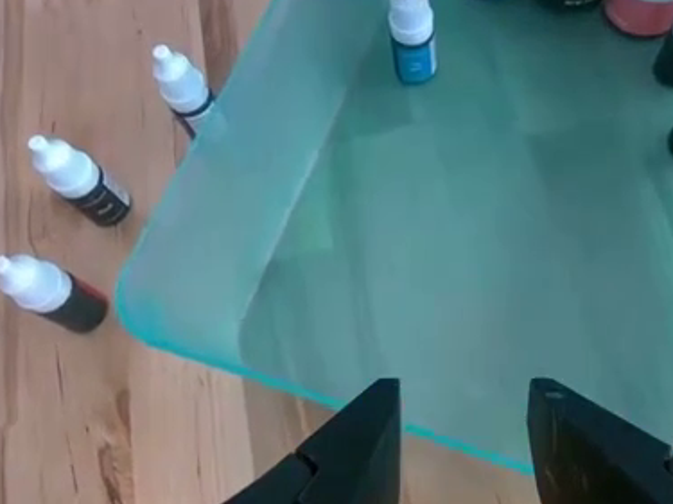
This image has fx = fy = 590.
how long the small bottle at x=79, y=182 in real life
I need it in m. Roughly is fine. Tell me briefly.
Best guess, 0.05 metres.
From this vantage point, how far off is the small bottle at x=79, y=182 (m)? Roughly is fine. Tell me briefly.
I'd say 0.22 metres.
I'm wondering whether the small bottle at x=79, y=182 is less wide than 0.007 metres.
No
